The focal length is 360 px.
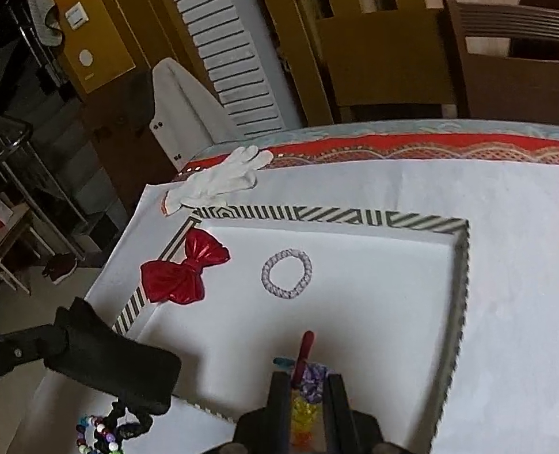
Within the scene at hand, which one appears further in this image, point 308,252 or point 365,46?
point 365,46

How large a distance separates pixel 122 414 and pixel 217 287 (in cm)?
17.3

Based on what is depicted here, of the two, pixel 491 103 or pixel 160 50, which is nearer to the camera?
pixel 491 103

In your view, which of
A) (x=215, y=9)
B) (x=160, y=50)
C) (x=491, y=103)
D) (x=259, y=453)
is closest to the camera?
(x=259, y=453)

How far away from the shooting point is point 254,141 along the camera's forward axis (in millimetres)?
647

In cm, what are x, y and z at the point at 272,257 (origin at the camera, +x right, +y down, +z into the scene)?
(-0.8, 3.3, 38.4)

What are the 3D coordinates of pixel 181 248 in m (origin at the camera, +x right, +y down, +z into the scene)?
(-0.123, 0.024, 0.430)

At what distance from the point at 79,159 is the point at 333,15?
87.83 inches

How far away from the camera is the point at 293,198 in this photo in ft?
1.524

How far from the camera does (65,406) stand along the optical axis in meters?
0.331

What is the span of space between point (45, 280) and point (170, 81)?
2119 millimetres

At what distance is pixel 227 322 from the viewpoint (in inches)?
13.44

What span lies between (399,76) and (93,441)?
0.991 m

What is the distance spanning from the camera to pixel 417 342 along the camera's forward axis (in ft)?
0.848

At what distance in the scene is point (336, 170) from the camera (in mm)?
483

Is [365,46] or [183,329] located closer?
[183,329]

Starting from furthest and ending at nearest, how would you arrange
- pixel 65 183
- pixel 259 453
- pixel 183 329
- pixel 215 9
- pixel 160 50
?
pixel 65 183 → pixel 160 50 → pixel 215 9 → pixel 183 329 → pixel 259 453

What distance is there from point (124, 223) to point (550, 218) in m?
2.442

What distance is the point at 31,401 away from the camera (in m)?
0.358

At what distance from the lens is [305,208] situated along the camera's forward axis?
377mm

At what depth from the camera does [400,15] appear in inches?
29.18

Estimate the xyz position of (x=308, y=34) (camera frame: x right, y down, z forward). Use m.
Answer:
(0.074, -0.575, 0.932)

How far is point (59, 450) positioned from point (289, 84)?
1250mm
